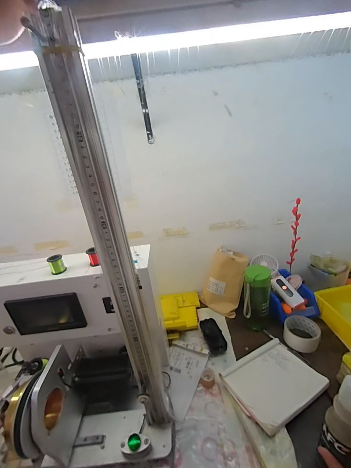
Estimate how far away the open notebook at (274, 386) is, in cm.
50.3
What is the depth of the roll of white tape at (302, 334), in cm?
59.4
